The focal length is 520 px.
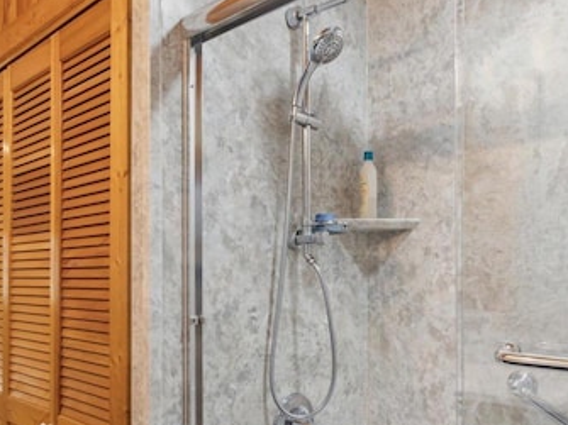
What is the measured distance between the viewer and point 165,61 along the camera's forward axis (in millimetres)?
1380

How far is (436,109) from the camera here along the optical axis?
184cm

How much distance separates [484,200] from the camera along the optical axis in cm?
144

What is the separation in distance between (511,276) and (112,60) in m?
1.23

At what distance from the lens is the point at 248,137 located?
1.55 meters

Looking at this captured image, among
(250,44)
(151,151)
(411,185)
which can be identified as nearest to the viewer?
(151,151)

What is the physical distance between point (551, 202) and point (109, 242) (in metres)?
1.22

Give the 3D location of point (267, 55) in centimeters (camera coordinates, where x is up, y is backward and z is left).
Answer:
(47, -163, 5)

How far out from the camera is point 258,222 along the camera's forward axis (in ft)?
5.06

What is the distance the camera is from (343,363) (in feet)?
5.94

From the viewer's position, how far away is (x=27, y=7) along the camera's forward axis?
1906 millimetres

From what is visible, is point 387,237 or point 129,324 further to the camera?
point 387,237

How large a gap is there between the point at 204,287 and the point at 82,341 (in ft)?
1.47

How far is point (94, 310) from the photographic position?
1.50 meters

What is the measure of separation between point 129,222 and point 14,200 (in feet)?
2.51

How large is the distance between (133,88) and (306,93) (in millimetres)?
553

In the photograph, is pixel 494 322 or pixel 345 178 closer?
pixel 494 322

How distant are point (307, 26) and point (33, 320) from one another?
1.33 m

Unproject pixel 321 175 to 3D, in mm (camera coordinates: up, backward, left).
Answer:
(121, -1772, -130)

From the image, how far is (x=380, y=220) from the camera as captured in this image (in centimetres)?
167

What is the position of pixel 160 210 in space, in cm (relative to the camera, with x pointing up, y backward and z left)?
(0, -133, 31)

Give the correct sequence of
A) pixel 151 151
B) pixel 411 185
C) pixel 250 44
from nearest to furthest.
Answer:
1. pixel 151 151
2. pixel 250 44
3. pixel 411 185

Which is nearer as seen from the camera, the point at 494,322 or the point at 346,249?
the point at 494,322
